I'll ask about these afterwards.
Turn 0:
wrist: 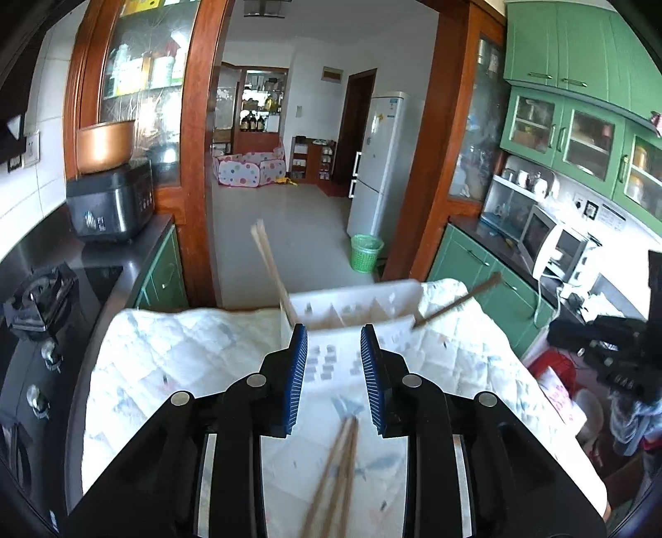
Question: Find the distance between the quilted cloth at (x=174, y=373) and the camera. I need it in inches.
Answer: 12.0 inches

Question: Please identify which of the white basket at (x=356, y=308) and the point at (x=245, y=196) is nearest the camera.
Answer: the white basket at (x=356, y=308)

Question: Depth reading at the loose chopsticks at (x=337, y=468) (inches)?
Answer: 9.4 inches

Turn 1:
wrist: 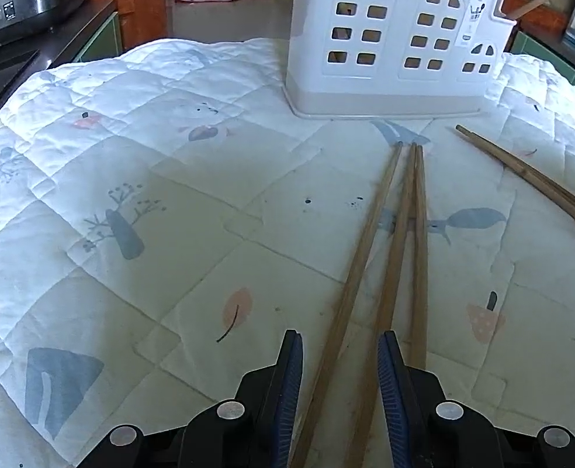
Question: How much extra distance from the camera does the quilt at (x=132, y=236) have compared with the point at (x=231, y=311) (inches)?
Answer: 1.0 inches

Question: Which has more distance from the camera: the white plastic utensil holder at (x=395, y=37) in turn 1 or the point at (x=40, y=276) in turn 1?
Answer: the white plastic utensil holder at (x=395, y=37) in turn 1

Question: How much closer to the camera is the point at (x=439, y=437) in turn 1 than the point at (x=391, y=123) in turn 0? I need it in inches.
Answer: 63.9 inches

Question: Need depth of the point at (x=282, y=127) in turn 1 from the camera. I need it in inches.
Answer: 10.5 inches

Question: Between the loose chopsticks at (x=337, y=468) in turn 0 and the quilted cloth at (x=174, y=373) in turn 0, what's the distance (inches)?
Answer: 10.5 inches

